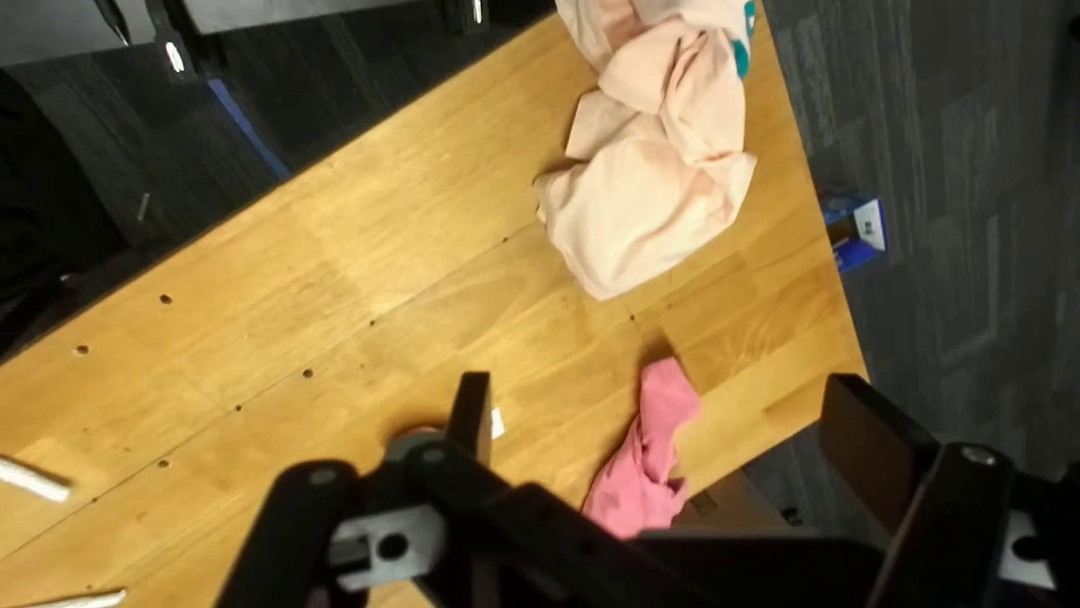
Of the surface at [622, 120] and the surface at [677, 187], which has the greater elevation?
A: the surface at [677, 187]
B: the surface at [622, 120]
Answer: A
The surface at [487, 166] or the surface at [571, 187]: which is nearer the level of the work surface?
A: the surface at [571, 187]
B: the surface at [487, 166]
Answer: B
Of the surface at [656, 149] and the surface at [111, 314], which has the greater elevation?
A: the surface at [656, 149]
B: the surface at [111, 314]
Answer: A
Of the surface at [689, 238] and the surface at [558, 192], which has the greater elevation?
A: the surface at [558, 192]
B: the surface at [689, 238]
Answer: B
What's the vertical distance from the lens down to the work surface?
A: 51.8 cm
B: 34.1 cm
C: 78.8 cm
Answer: A
